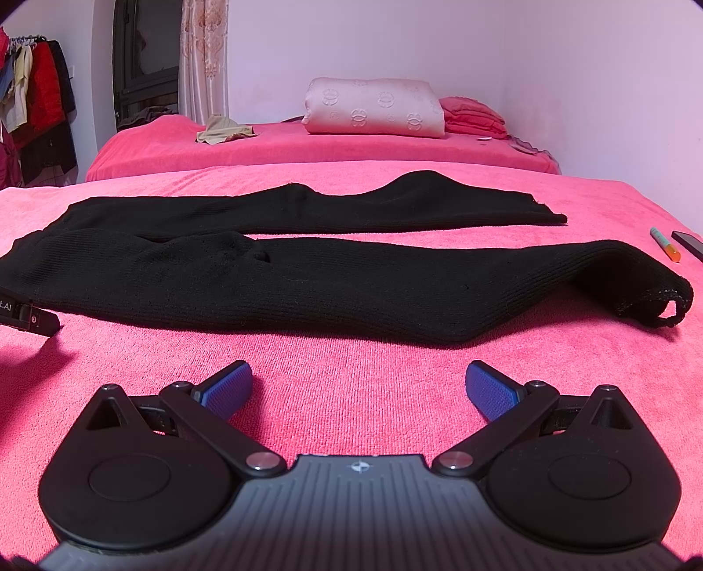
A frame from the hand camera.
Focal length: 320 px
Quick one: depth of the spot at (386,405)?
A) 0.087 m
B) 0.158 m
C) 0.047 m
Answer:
B)
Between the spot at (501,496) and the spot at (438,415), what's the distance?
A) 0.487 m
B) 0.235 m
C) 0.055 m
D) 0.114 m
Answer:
D)
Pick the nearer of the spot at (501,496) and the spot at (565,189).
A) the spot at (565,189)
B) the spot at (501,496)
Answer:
B)
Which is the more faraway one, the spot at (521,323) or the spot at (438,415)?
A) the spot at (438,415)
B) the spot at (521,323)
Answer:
B)
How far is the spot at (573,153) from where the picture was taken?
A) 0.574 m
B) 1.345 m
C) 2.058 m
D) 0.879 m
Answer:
D)
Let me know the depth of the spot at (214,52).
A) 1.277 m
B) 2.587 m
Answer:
A)
